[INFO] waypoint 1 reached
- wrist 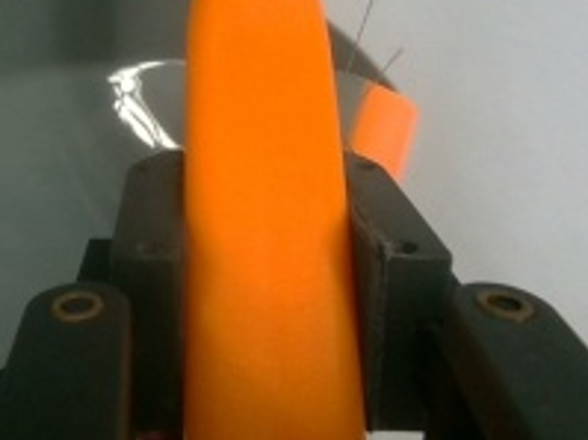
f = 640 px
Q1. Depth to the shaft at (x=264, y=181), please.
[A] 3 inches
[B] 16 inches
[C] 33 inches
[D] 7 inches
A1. A

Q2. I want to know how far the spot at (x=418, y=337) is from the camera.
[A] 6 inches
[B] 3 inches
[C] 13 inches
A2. B

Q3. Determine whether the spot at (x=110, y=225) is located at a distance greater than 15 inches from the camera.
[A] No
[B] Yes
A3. A

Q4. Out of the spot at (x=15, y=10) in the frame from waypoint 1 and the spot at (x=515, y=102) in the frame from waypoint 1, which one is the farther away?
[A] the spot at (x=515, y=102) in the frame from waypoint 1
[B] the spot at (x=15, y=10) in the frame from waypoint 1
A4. A

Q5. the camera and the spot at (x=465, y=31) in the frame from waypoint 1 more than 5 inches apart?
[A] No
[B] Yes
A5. B

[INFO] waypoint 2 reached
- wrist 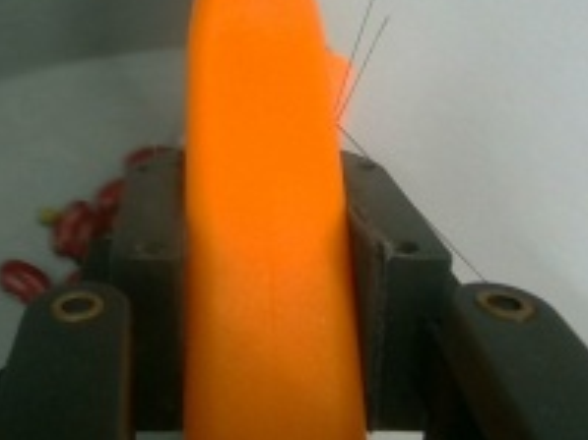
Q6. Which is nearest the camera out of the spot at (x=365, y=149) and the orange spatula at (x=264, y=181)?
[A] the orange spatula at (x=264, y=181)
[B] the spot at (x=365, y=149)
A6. A

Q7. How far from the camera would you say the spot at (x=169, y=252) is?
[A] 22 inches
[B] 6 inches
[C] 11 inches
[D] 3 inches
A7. D

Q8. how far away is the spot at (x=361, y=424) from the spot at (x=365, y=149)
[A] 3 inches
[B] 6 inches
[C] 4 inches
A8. C

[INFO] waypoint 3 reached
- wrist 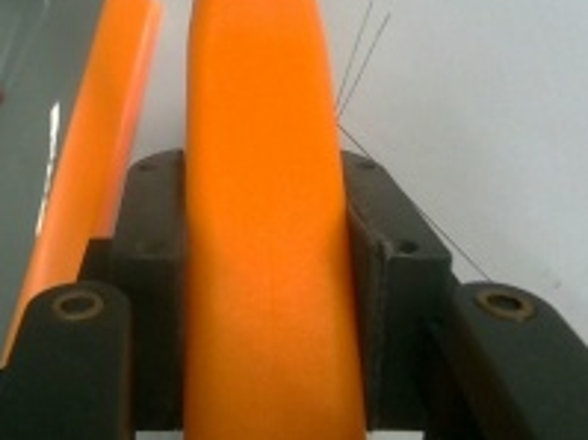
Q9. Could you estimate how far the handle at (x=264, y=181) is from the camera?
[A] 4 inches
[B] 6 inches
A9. A

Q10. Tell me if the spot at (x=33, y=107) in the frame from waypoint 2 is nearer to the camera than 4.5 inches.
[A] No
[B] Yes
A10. A

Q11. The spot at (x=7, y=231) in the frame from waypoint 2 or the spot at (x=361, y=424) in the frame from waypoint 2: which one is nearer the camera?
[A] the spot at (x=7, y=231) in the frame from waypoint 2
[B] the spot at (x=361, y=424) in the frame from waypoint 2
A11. B

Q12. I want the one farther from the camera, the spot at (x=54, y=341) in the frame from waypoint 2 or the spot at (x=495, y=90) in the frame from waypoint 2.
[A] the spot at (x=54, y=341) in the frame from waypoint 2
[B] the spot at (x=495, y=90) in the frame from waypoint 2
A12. B

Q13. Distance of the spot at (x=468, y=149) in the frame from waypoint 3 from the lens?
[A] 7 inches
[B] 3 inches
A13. A

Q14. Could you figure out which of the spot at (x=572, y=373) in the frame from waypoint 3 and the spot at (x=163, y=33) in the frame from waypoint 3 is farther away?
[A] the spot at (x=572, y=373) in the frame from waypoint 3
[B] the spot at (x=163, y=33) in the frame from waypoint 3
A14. B

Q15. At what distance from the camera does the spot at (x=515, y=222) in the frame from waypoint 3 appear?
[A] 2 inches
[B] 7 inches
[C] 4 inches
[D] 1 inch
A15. B

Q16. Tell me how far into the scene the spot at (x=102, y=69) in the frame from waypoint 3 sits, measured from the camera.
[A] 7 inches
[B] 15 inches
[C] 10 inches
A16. A

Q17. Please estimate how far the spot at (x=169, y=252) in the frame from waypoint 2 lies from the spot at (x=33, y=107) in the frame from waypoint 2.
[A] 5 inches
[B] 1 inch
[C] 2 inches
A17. A

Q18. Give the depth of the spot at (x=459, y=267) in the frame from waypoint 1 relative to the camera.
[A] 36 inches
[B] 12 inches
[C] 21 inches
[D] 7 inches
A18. D

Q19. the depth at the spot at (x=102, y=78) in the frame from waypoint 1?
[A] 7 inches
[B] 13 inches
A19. A

